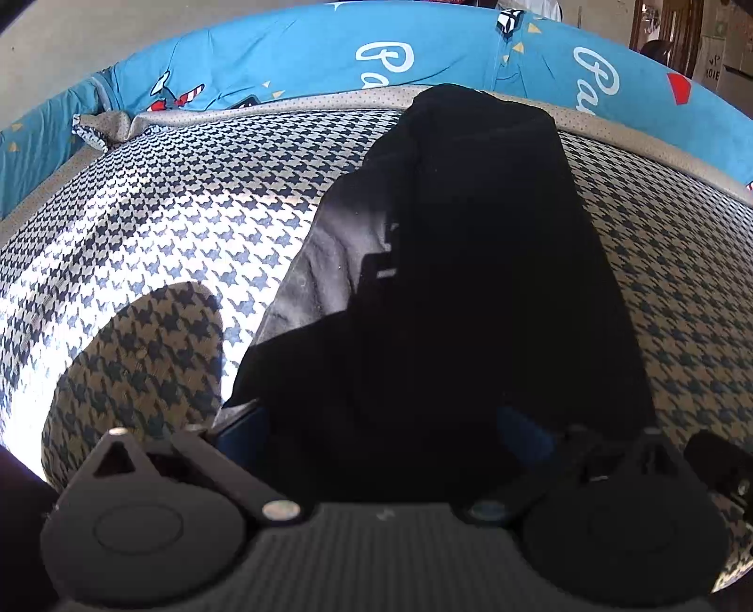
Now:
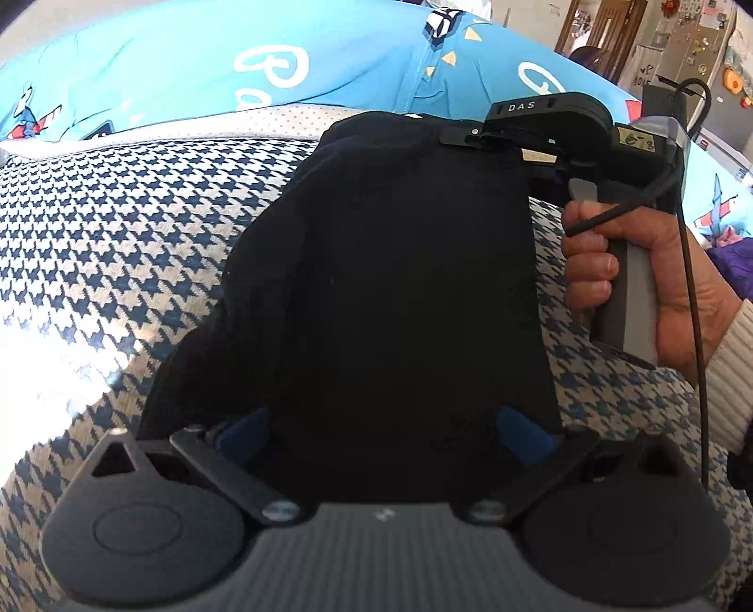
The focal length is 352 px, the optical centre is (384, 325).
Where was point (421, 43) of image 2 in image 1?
[496, 37]
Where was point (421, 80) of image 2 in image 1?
[500, 65]
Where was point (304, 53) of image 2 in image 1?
[409, 47]
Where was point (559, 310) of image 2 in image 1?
[613, 212]
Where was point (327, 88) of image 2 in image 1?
[431, 72]
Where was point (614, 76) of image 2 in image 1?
[688, 70]
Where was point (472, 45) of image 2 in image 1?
[535, 37]
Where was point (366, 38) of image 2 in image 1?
[454, 35]
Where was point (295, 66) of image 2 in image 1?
[404, 56]
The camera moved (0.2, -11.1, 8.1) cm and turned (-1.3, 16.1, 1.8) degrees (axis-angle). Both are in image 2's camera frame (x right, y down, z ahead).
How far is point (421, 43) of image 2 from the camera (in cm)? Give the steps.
Same point in image 1: (496, 37)
Lens distortion: too large to triangulate
Depth by eye ≈ 28.7 cm
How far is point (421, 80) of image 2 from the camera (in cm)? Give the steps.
Same point in image 1: (500, 65)
Lens distortion: too large to triangulate
Depth by eye ≈ 31.3 cm
